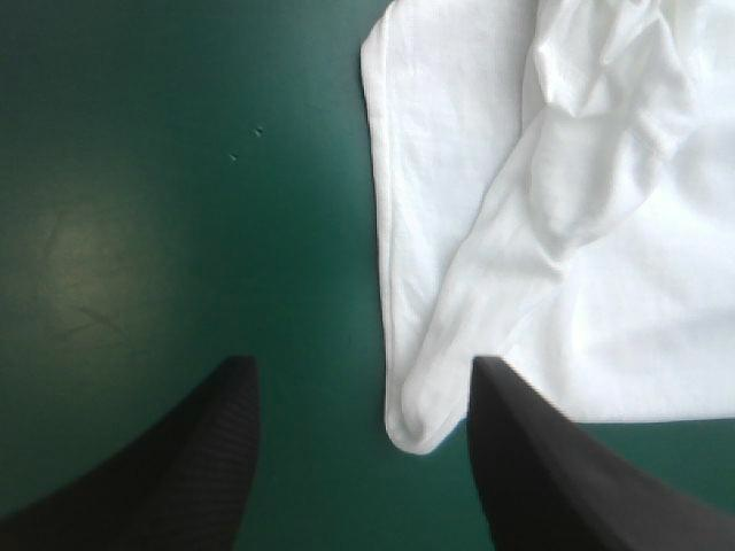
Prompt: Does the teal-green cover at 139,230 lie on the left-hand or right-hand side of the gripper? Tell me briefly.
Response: Relative to the gripper, the teal-green cover at 139,230 is on the left.

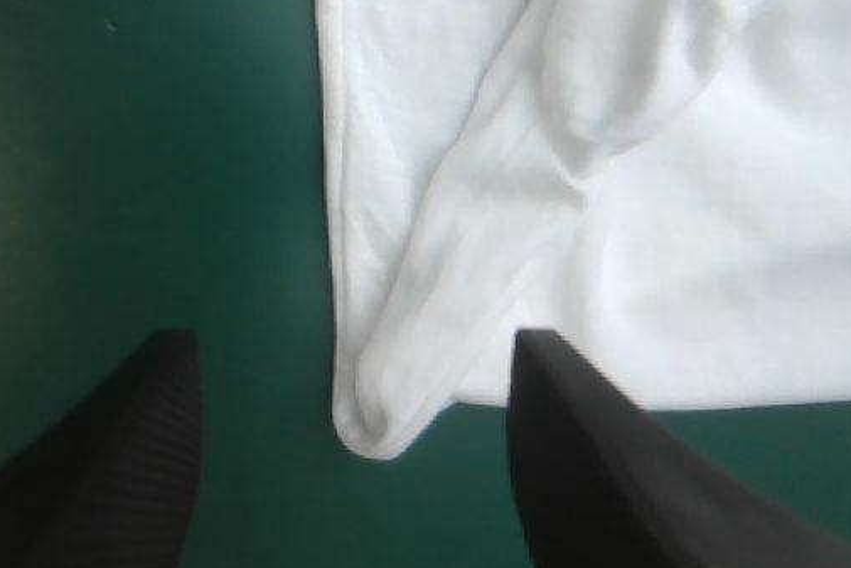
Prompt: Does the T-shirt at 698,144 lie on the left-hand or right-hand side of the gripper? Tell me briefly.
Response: Relative to the gripper, the T-shirt at 698,144 is on the right.

